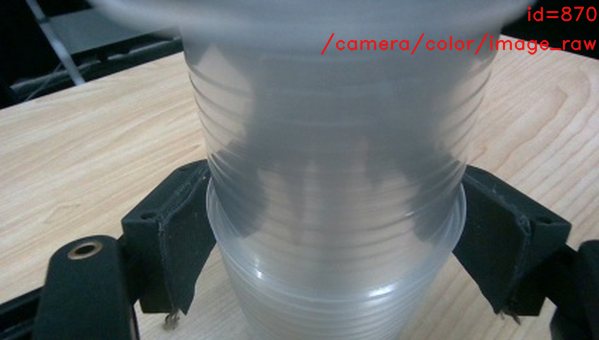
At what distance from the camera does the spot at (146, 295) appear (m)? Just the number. 0.072
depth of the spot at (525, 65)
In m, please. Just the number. 0.324
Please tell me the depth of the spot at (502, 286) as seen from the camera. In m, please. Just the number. 0.075
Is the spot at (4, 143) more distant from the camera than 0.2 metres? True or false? true
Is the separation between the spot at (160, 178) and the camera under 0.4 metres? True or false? true
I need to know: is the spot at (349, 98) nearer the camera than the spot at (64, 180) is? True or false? true
